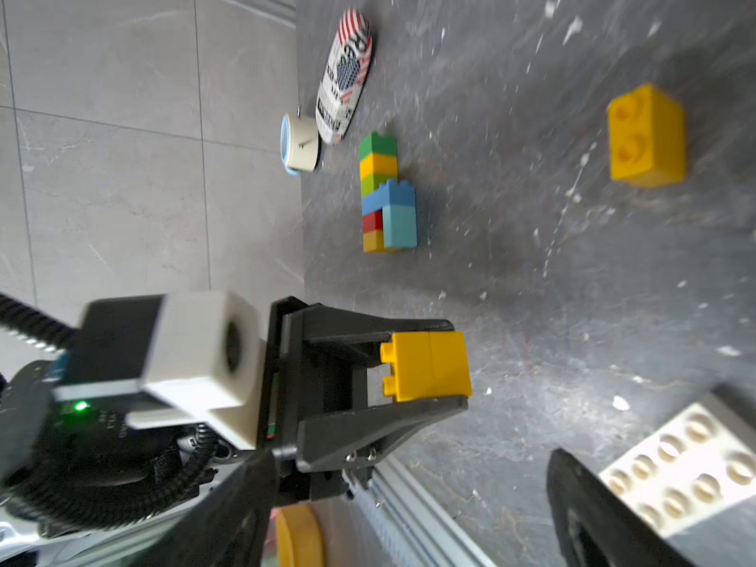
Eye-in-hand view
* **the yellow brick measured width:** 4 centimetres.
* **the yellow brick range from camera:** 16 centimetres.
